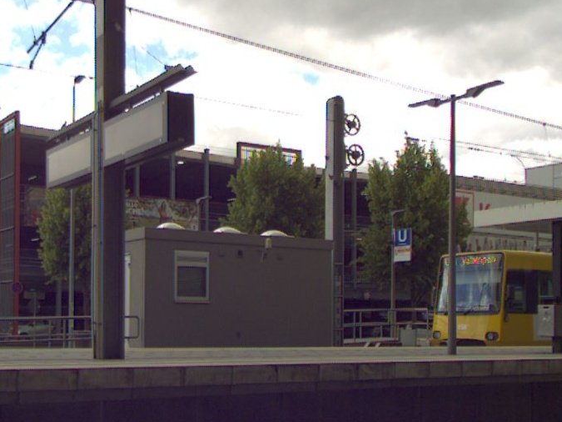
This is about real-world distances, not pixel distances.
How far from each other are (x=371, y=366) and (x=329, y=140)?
12.5 meters

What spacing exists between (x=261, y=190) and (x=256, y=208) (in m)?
1.48

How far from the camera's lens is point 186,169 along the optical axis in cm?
5417

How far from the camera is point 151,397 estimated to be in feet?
28.6

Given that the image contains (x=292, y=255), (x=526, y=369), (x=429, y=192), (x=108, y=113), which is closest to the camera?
(x=108, y=113)

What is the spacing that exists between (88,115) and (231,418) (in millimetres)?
4108

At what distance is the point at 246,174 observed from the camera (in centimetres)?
3988

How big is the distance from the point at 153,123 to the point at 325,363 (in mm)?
3237

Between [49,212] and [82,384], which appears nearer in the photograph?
[82,384]

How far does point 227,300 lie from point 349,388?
27.7ft

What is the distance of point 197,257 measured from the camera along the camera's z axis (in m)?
18.4

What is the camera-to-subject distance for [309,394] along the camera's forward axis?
10099 mm

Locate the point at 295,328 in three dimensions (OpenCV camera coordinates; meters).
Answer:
(0.34, 2.71, 19.86)

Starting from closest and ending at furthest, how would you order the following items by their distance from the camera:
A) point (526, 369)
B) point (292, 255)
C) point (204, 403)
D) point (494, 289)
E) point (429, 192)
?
point (204, 403) < point (526, 369) < point (292, 255) < point (494, 289) < point (429, 192)

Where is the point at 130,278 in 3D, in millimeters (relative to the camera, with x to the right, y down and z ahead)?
(-3316, 1397, 17719)

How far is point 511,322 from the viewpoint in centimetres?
2389

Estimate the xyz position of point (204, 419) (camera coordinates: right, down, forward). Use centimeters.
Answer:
(-87, 227, 915)

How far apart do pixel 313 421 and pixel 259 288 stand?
9.16m

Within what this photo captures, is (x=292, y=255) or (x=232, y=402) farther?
(x=292, y=255)

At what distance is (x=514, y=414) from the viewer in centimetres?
1257

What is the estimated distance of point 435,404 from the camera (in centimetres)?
1151

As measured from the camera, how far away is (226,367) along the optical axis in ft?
28.0

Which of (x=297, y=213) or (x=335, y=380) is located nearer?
(x=335, y=380)
